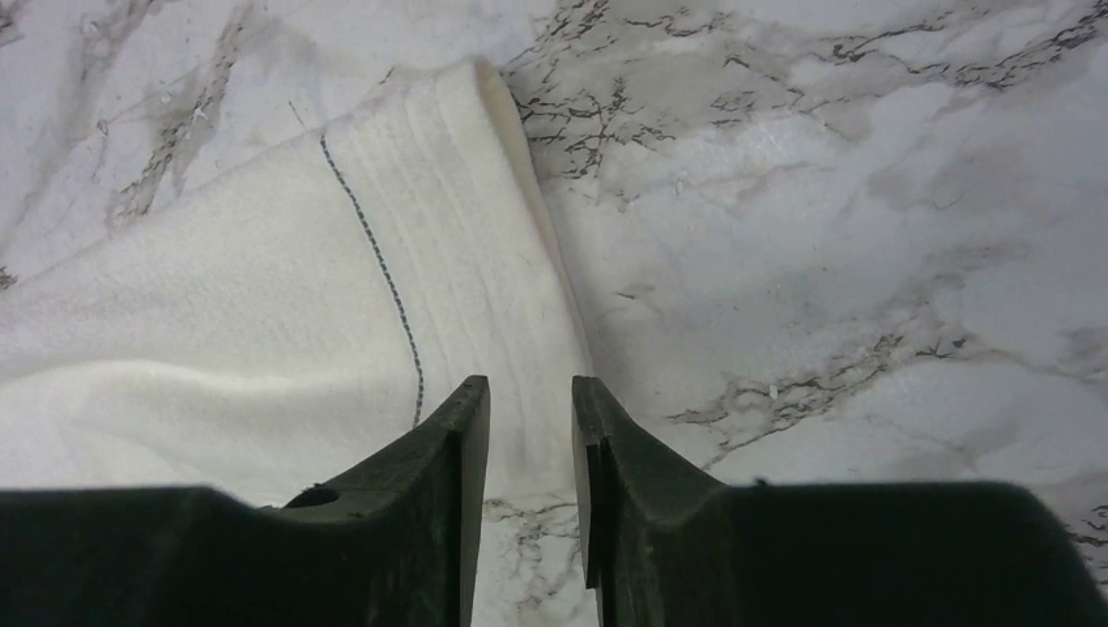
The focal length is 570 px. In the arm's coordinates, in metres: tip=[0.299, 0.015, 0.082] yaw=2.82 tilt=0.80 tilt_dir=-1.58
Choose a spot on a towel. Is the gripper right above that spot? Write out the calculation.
Towel: at (241, 345)
Spot straight below the gripper: (588, 347)
Error right in the picture ≈ -0.153 m
Error up in the picture ≈ -0.006 m
Picture right, in the arm's axes = (cos(yaw), sin(yaw)) = (cos(2.82), sin(2.82)) = (-0.949, 0.316)
Picture up, in the arm's axes = (-sin(yaw), cos(yaw)) = (-0.316, -0.949)
Move = error right · picture right + error up · picture up = -0.153 · (-0.949, 0.316) + (-0.006) · (-0.316, -0.949) = (0.147, -0.043) m
Target = tip + move = (0.299, 0.015) + (0.147, -0.043) = (0.446, -0.028) m
Distance to move = √(0.147² + (-0.043)²) = 0.153 m
Lined up (within 0.02 m)? 0.153 ≥ 0.02, so no
